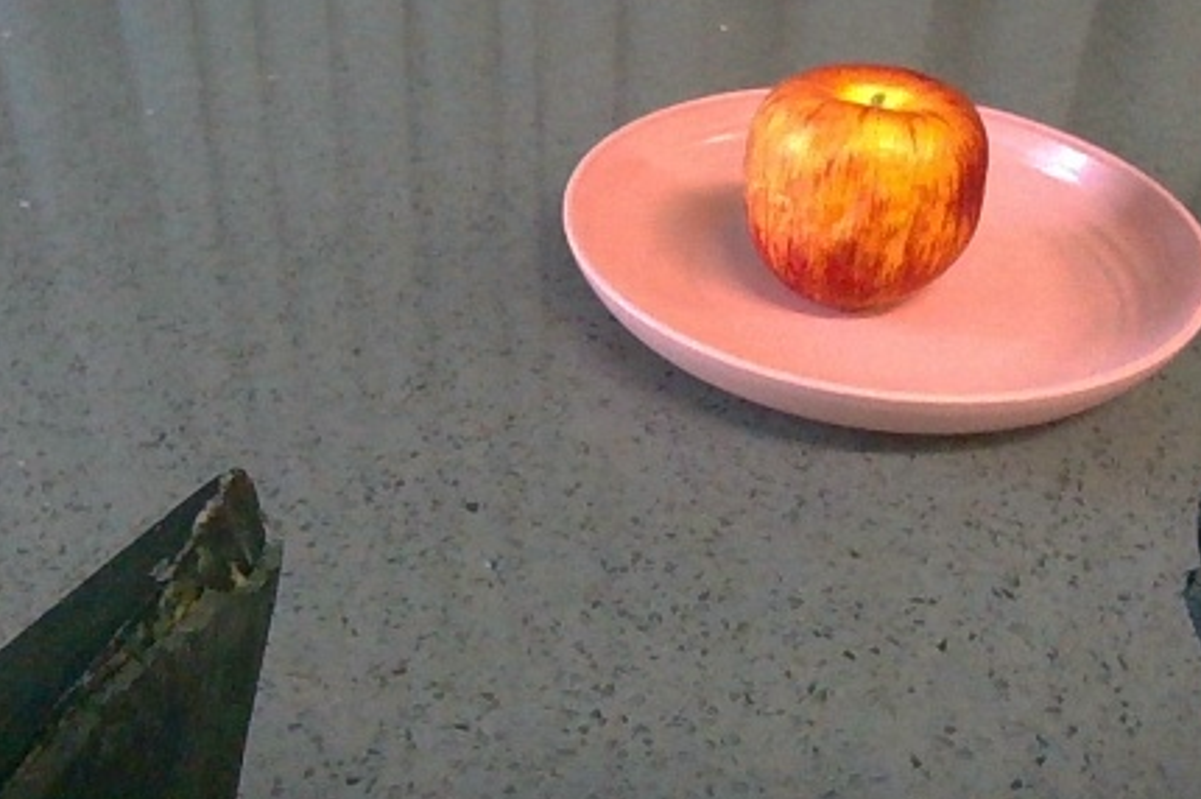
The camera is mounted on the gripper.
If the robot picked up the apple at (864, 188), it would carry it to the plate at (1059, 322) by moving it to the right in the frame.
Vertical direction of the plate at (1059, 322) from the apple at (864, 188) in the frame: down
